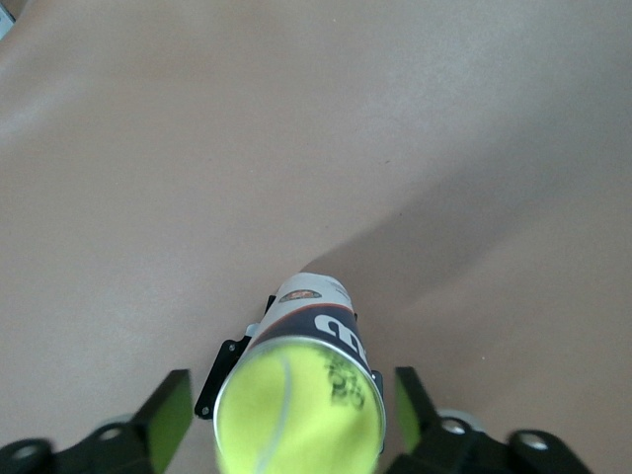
From the viewpoint of this shot, is the tennis ball at (299, 415) under 0.07 meters away? Answer yes or no.
No.
Distance from the tennis ball at (299, 415) to the can at (318, 331)? I need it in metres. Round it.
0.05
distance from camera to the surface at (19, 181)? I need it in metres. Round it.
0.37
Which has more distance from the camera: the surface at (132, 30) or the can at (318, 331)?
surface at (132, 30)
distance camera the surface at (380, 450)
I need it in metres. Round it.
0.16
What's the camera's distance to the surface at (585, 356)? I need it in metres. Round it.
0.37
